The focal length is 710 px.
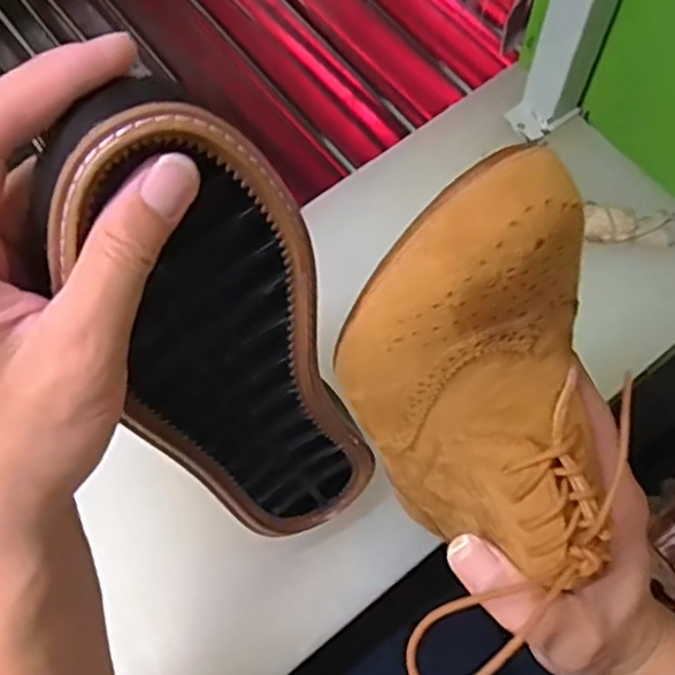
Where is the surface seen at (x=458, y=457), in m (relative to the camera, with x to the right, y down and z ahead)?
(0.045, 0.045, 0.265)

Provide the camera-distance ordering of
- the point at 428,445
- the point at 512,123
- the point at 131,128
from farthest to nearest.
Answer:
the point at 512,123, the point at 428,445, the point at 131,128

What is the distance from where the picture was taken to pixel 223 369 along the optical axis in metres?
0.308

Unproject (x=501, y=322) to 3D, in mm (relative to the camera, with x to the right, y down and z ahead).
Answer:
(50, -5, 218)

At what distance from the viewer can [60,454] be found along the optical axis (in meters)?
0.219

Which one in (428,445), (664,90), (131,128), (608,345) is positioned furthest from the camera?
(608,345)

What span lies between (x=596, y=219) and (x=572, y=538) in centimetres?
28.8

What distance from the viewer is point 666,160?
19.66 inches

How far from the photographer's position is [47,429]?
214mm

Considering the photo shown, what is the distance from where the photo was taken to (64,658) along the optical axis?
25.3cm

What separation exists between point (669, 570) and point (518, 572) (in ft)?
1.432

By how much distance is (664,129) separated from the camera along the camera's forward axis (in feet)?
1.591

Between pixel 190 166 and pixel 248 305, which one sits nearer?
pixel 190 166

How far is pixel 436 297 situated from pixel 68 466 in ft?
0.414

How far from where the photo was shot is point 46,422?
21.3 centimetres

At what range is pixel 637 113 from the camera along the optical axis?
0.492m

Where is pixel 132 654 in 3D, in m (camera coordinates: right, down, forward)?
(-0.115, 0.178, 0.398)

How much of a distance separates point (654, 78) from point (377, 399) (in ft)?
1.140

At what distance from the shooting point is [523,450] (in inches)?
9.82

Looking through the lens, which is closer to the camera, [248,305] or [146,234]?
[146,234]

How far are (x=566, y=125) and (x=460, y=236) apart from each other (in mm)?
394

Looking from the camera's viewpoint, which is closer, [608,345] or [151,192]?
[151,192]

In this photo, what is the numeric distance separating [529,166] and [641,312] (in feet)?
1.954
